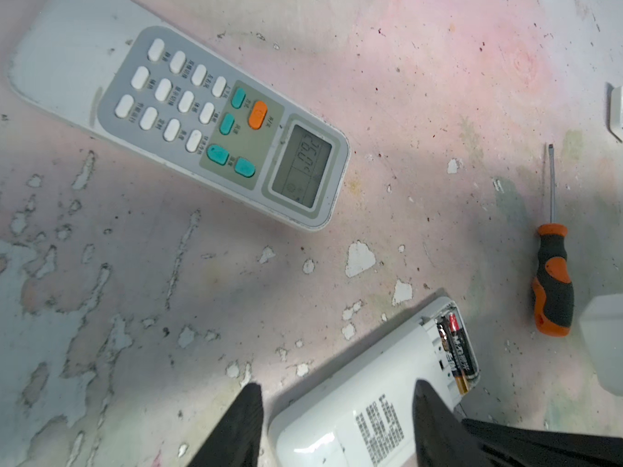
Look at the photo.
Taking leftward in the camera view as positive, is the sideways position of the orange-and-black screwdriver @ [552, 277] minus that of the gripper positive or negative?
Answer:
negative
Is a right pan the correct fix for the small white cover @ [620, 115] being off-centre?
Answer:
yes
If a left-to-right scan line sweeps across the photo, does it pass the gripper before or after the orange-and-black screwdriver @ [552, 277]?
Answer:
before
